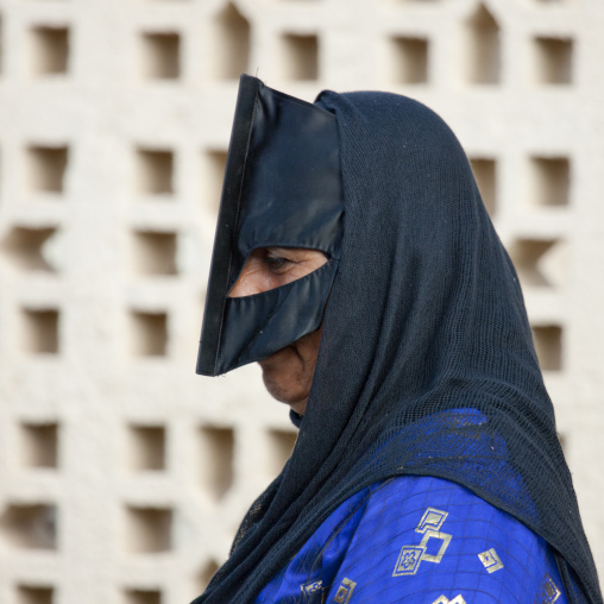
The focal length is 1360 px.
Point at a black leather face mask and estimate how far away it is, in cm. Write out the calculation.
Location: (271, 218)
Edges: (245, 363), (295, 99)
Apparent size = √((295 − 245)² + (363 − 99)²) = 269 px
Real size ≈ 21.0 cm
Depth = focal length × real size / apparent size = 1360 × 21.0 / 269 = 106.2 cm
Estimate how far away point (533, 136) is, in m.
1.561
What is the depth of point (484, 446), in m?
0.920
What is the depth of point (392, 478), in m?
0.920
